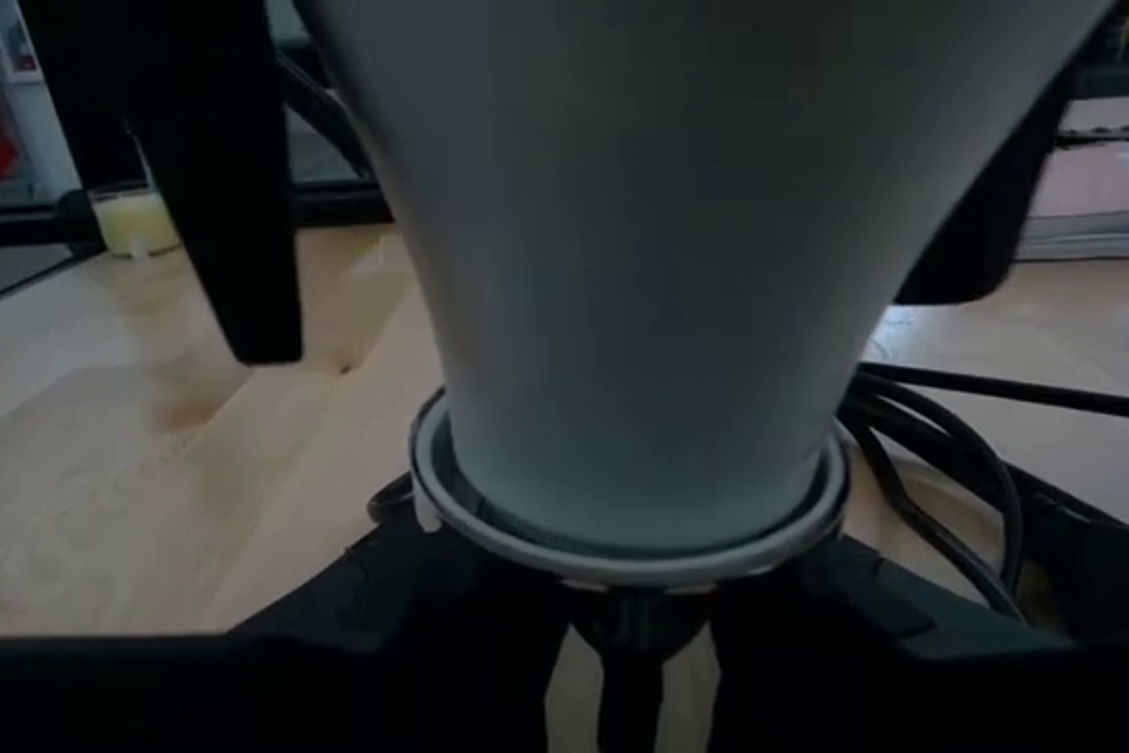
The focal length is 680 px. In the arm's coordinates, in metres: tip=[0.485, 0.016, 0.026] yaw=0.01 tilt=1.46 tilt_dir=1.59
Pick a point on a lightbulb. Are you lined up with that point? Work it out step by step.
Lightbulb: at (634, 272)
Going straight down, the gripper lands at: (588, 682)
Gap right in the image ≈ 0.002 m
Gap up in the image ≈ -0.038 m, ignoring height (the point only appears above the landing spot because of the viewpoint)
Image right, in the arm's axes = (cos(yaw), sin(yaw)) = (cos(0.01), sin(0.01)) = (1.000, 0.010)
Image up, in the arm's axes = (-sin(yaw), cos(yaw)) = (-0.010, 1.000)
Move = gap right × image right + gap up × image up = 0.002 × (1.000, 0.010) + (-0.038) × (-0.010, 1.000) = (0.002, -0.038) m
New position = tip + move = (0.485, 0.016) + (0.002, -0.038) = (0.487, -0.022) m
Length of the move = √(0.002² + (-0.038)²) = 0.038 m
Lined up (within 0.02 m)? 0.038 ≥ 0.02, so no
